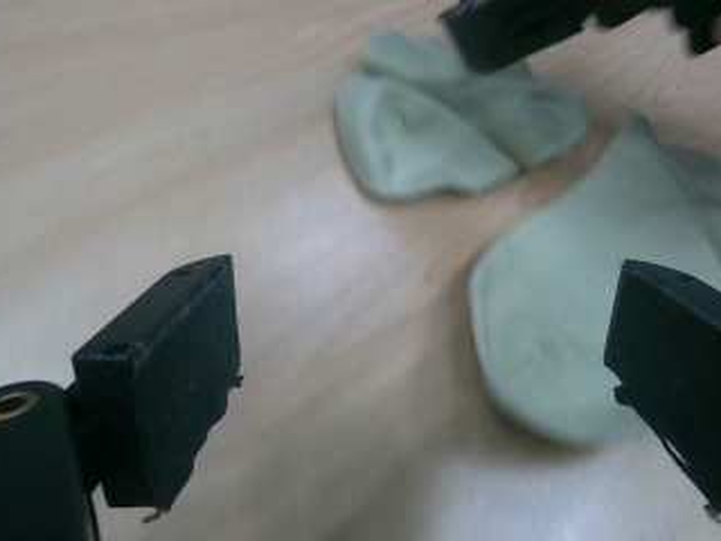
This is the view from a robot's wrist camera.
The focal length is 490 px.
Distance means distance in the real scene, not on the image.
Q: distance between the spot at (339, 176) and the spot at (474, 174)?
~2.1 inches
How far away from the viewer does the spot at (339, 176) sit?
~7.0 inches
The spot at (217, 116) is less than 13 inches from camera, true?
Yes
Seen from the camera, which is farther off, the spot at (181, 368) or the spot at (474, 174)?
The spot at (474, 174)
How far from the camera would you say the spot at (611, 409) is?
~5.7 inches
